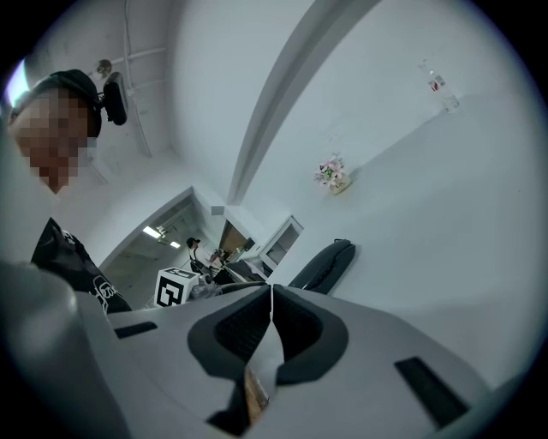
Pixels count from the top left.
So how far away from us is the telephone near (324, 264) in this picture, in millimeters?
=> ~220 millimeters
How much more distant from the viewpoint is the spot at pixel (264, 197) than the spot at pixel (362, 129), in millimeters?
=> ~937 millimeters
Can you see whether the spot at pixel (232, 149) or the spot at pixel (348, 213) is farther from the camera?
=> the spot at pixel (232, 149)
